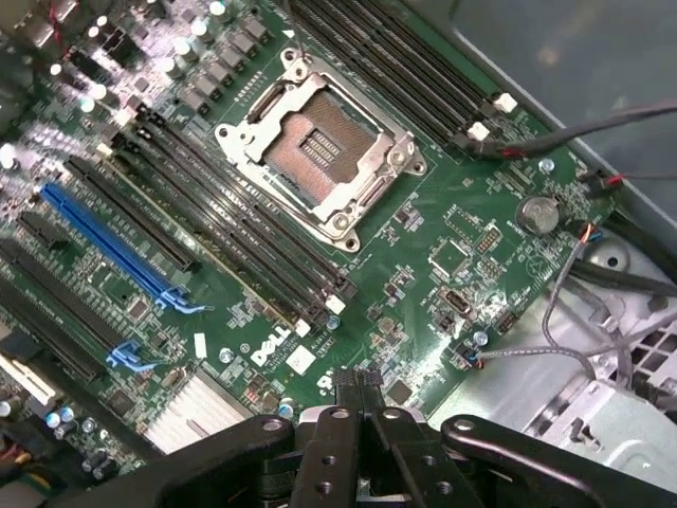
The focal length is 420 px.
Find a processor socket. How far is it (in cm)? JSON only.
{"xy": [315, 145], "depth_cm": 23.0}
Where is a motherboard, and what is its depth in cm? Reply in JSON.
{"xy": [248, 209], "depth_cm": 23.1}
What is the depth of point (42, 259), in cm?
23.6
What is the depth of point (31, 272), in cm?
22.8
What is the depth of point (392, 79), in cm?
22.8
